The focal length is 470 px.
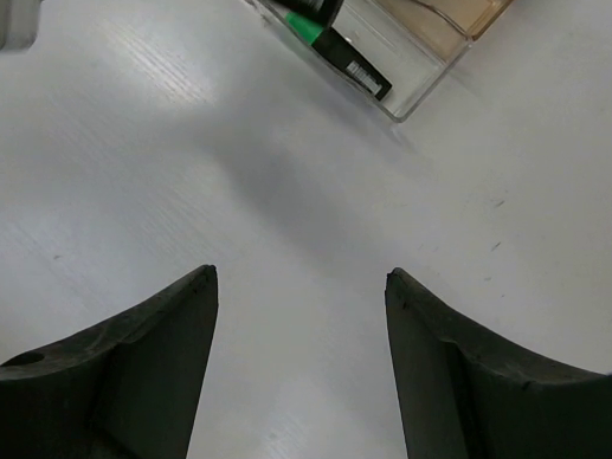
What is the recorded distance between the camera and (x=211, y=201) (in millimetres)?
400

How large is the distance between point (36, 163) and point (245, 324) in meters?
0.229

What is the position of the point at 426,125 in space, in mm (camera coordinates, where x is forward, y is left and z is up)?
(393, -103, 89)

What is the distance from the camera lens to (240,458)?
407 millimetres

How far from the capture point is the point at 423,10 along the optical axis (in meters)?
0.387

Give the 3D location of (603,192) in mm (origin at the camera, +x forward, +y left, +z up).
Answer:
(389, -256, 32)

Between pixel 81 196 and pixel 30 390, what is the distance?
0.386 meters

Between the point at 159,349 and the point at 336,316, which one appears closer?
the point at 159,349

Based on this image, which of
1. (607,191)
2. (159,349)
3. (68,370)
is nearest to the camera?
(68,370)

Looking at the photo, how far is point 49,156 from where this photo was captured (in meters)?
0.404

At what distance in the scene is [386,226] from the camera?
0.396m

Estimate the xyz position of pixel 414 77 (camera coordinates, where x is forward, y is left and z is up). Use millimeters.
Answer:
(390, -93, 130)

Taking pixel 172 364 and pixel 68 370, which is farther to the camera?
pixel 172 364

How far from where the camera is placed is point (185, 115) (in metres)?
0.399

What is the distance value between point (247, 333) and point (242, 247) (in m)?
0.073

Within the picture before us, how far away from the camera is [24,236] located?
1.334 ft

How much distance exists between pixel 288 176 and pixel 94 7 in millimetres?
223

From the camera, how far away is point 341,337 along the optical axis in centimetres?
40.1

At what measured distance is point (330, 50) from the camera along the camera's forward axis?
374 mm

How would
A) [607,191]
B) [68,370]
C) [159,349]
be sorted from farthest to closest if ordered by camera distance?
[607,191], [159,349], [68,370]

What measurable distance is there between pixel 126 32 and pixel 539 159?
1.221 feet

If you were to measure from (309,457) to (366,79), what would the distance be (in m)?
0.325

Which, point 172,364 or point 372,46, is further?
point 372,46
